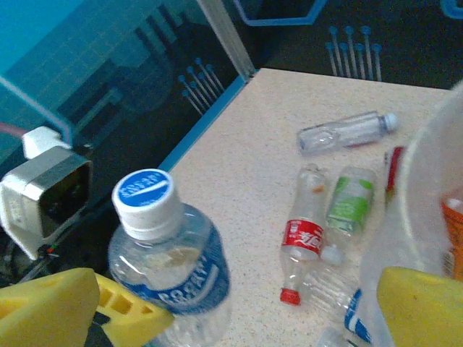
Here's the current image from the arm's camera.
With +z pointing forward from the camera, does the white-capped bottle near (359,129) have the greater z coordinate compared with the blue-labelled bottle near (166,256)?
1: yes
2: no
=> 1
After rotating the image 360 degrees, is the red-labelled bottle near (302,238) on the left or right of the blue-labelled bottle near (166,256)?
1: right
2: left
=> 1
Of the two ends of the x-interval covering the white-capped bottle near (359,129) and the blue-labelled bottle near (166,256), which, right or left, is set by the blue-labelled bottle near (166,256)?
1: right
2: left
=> 2
